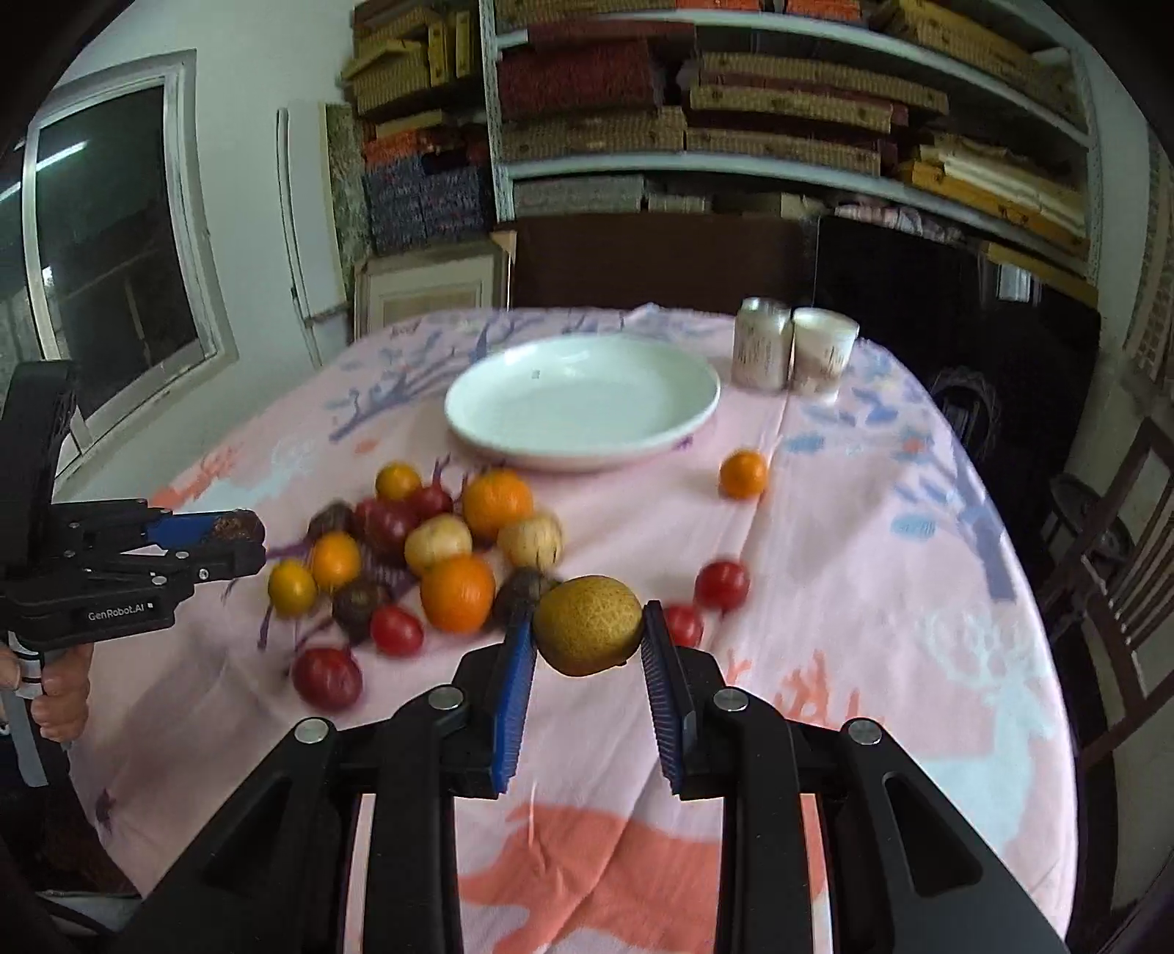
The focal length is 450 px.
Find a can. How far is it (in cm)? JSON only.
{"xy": [764, 343], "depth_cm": 42.3}
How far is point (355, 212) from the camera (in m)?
1.286
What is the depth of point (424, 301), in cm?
131.9
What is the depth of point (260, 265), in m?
1.027
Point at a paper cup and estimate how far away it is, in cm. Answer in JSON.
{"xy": [824, 349], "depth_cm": 39.1}
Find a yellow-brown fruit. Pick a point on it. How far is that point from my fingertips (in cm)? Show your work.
Where the fingertips would meet: at (593, 625), depth ≈ 12.9 cm
Yellow-brown fruit: at (588, 624), depth ≈ 10.8 cm
Forward = object depth - fingertip depth = 10.8 - 12.9 = -2.1 cm
Right of the fingertips ≈ -0.2 cm
Down from the fingertips ≈ -0.6 cm
Total distance = sqrt(forward^2 + right^2 + down^2) = sqrt((-2.1)^2 + (-0.2)^2 + (-0.6)^2) = 2.2 cm
